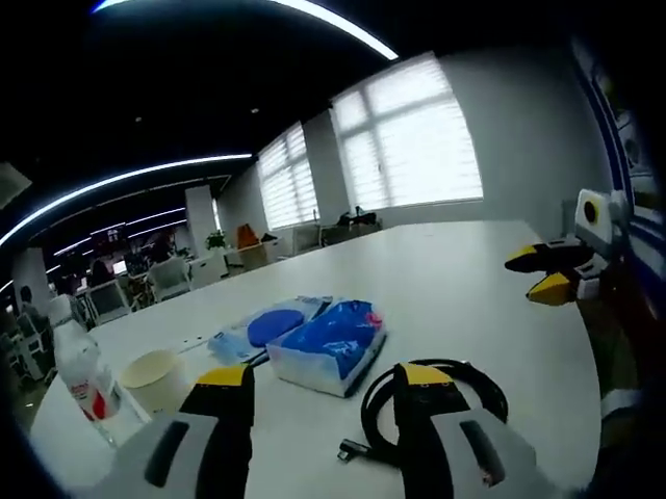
How far away from the viewer does the flat blue pouch at pixel 273,324 sit? In feet, please. About 1.2 ft.
How far away from the viewer does the blue tissue pack at pixel 333,343 sit? In feet, please. About 0.7 ft.
How far away from the viewer does pixel 225,347 sit? In feet, please. About 1.0 ft.
How far away from the viewer does pixel 347,164 sit? In feet, please. About 9.1 ft.
How far away from the viewer does the white table at pixel 468,281 sit? In feet, please. About 1.3 ft.
